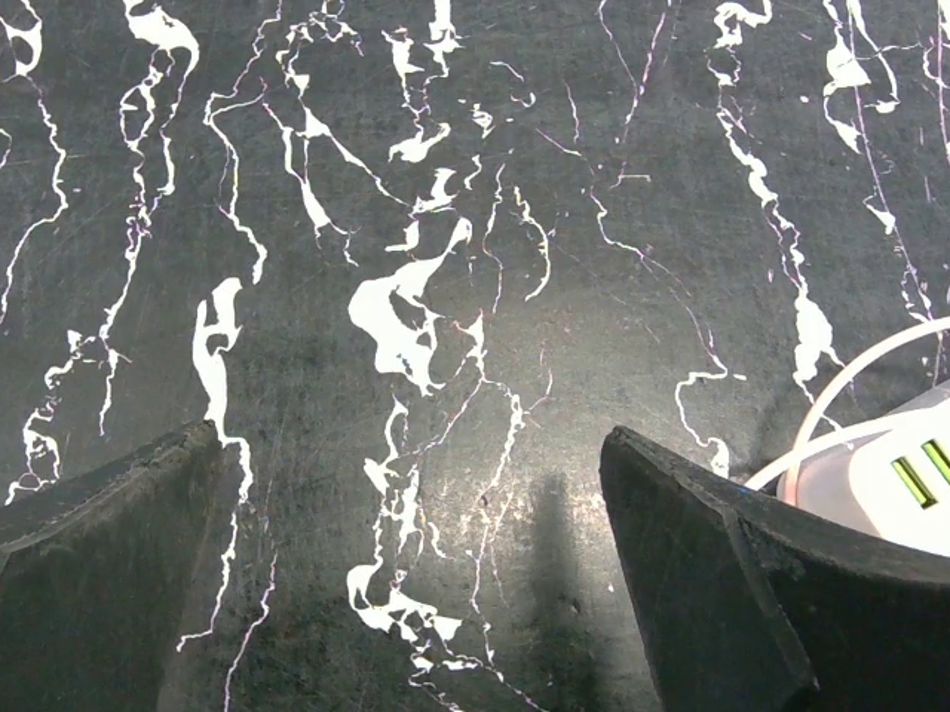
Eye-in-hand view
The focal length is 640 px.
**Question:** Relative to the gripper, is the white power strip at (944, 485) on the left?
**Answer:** No.

